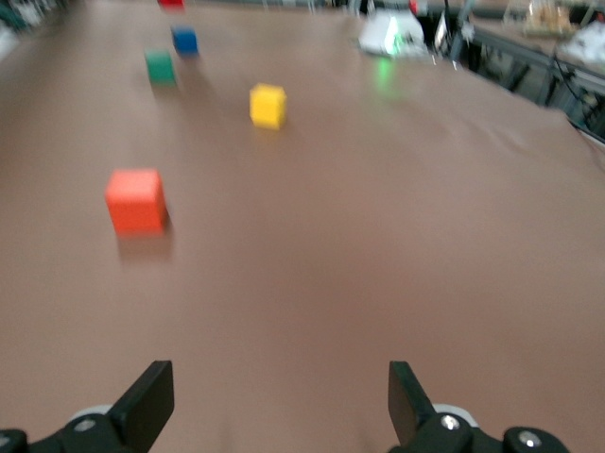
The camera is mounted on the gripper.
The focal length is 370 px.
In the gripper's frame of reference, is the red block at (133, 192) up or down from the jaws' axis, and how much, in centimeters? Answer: up by 8.2cm
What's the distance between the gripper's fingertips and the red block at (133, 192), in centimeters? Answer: 29.6cm
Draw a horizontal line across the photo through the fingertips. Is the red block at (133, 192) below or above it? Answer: above
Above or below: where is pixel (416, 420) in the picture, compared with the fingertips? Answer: below
